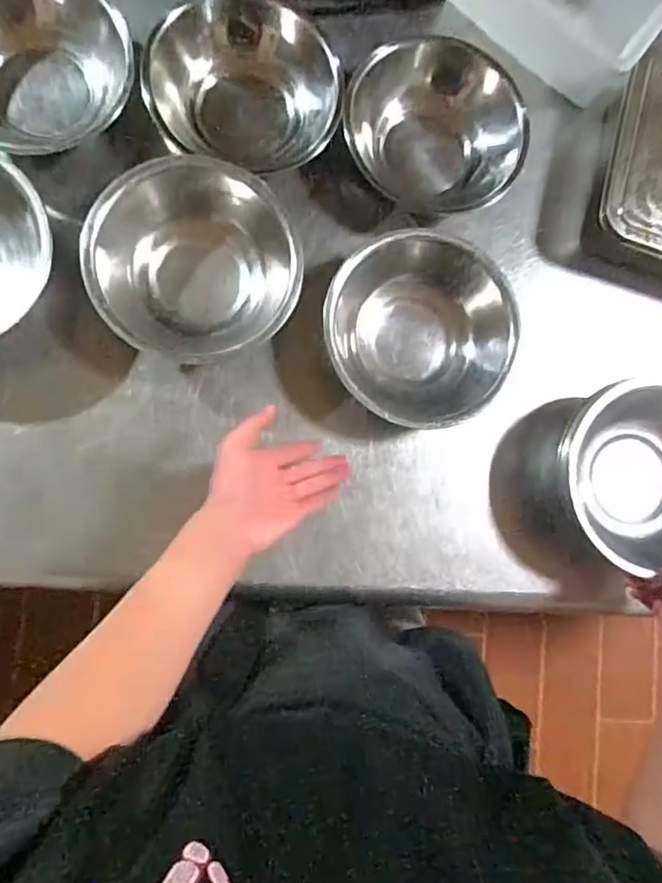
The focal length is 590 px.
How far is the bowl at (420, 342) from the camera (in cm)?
58.8
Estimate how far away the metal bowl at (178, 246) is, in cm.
55.8
